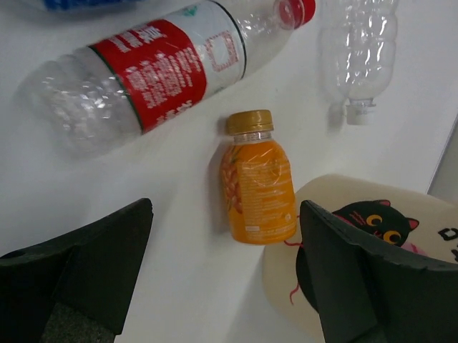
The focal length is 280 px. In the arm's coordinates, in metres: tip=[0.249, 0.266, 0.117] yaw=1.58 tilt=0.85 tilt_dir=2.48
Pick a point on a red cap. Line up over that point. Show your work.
Red cap: pixel (304, 13)
Spot straight below the gripper: (153, 167)
Error right in the picture ≈ 0.129 m
Error up in the picture ≈ 0.130 m
Picture right, in the arm's axes = (cos(yaw), sin(yaw)) = (cos(1.58), sin(1.58)) = (-0.009, 1.000)
Picture up, in the arm's axes = (-sin(yaw), cos(yaw)) = (-1.000, -0.009)
Move = error right × picture right + error up × picture up = 0.129 × (-0.009, 1.000) + 0.130 × (-1.000, -0.009) = (-0.131, 0.128) m
Goal = tip + move = (0.249, 0.266) + (-0.131, 0.128) = (0.118, 0.394) m
Length of the move = √((-0.131)² + 0.128²) = 0.183 m
Lined up before the move (within 0.02 m)? 0.183 ≥ 0.02, so no
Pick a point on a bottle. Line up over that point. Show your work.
Bottle: pixel (260, 198)
Spot straight below the gripper: (153, 167)
Error right in the picture ≈ 0.070 m
Error up in the picture ≈ -0.025 m
Picture right, in the arm's axes = (cos(yaw), sin(yaw)) = (cos(1.58), sin(1.58)) = (-0.009, 1.000)
Picture up, in the arm's axes = (-sin(yaw), cos(yaw)) = (-1.000, -0.009)
Move = error right × picture right + error up × picture up = 0.070 × (-0.009, 1.000) + (-0.025) × (-1.000, -0.009) = (0.024, 0.070) m
Goal = tip + move = (0.249, 0.266) + (0.024, 0.070) = (0.273, 0.336) m
Length of the move = √(0.024² + 0.070²) = 0.074 m
Lined up before the move (within 0.02 m)? 0.074 ≥ 0.02, so no
